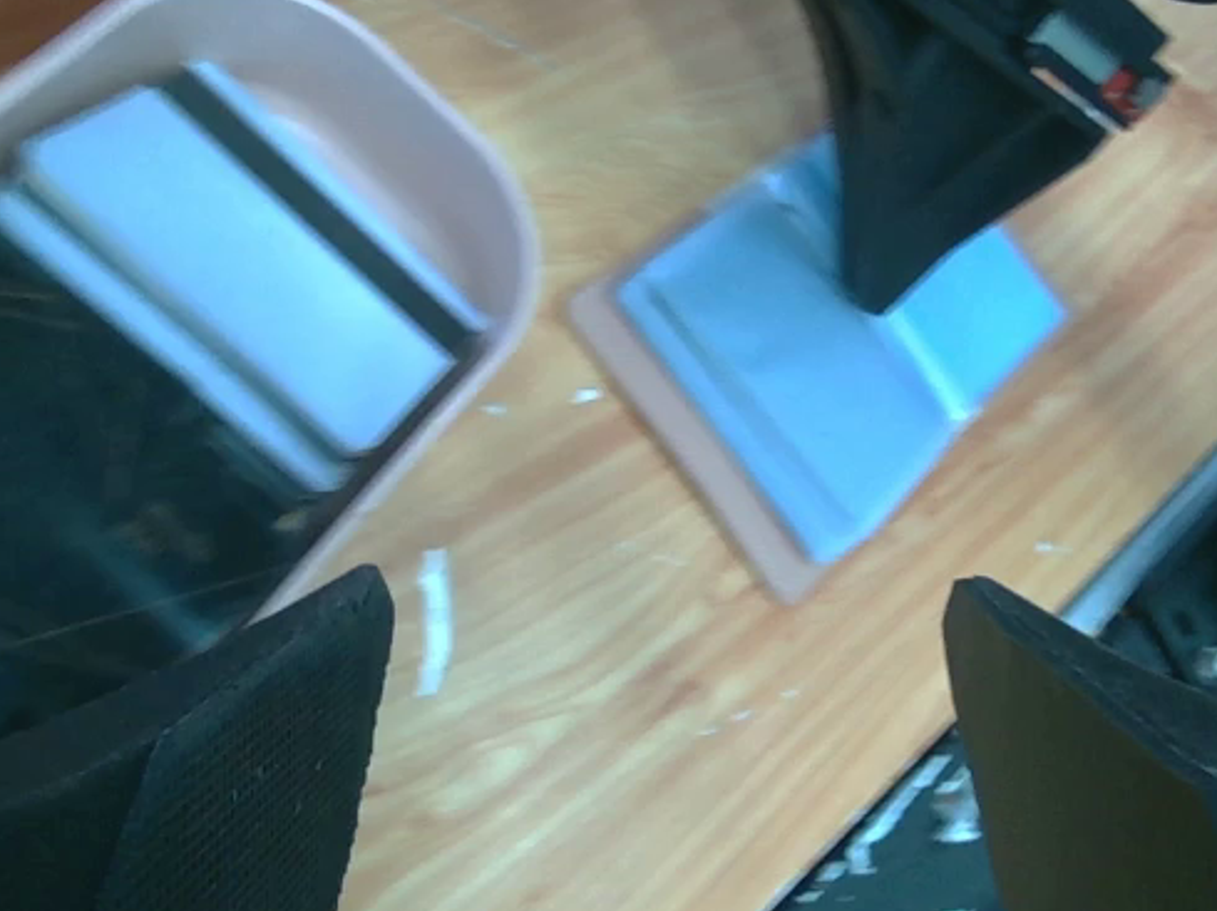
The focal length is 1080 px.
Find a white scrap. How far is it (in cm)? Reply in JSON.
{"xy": [433, 577], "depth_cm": 25.5}
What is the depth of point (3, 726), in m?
0.18
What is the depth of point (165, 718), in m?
0.09
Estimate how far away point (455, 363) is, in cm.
24.6
